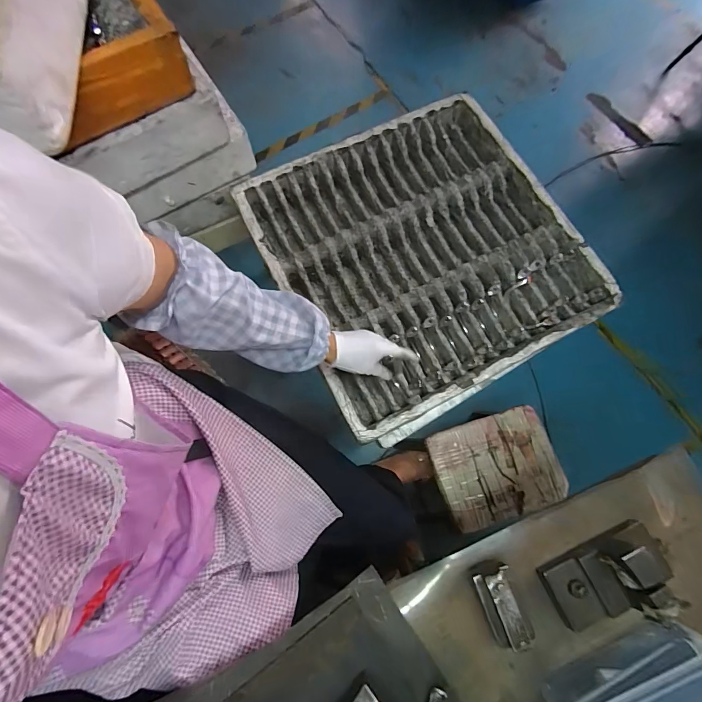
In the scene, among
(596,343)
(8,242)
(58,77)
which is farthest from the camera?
(596,343)

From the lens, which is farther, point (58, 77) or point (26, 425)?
point (58, 77)

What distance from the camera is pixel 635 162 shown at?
5.296 ft

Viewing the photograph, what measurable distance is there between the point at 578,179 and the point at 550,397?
3.356 feet

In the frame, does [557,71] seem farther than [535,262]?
Yes

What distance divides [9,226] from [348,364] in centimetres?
42.0

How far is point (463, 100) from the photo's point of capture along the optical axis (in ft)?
2.57

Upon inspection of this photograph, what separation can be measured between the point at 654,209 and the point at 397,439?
1519mm

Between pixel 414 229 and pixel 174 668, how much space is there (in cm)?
74.7

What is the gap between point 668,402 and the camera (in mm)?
1283

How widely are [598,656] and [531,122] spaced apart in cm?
207.0

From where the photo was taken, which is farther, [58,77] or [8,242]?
[58,77]

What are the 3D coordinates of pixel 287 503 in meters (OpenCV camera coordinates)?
(-0.092, 0.220, 0.526)

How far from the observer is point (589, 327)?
1.31m

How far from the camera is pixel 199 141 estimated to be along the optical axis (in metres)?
0.58

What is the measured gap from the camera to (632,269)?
1.35 m

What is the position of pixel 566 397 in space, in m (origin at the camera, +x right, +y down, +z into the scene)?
(0.789, 0.171, 1.336)

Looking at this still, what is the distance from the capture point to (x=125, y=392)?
0.27 m

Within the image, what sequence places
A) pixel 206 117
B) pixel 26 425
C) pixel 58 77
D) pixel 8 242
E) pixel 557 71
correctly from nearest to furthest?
pixel 8 242 < pixel 26 425 < pixel 58 77 < pixel 206 117 < pixel 557 71

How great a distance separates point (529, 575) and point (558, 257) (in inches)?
20.72

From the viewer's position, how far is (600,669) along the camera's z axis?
38.2 cm

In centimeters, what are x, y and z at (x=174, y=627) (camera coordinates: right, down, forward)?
(-20.4, 31.9, 42.1)

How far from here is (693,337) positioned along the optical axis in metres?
1.27
